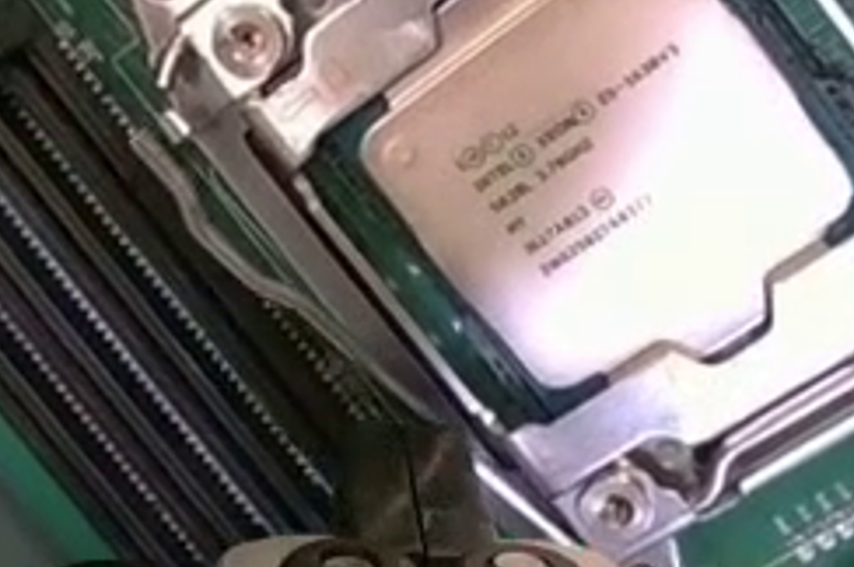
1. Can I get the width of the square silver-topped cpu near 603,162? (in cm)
about 4.2 cm
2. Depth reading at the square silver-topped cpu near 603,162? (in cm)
about 14.9 cm
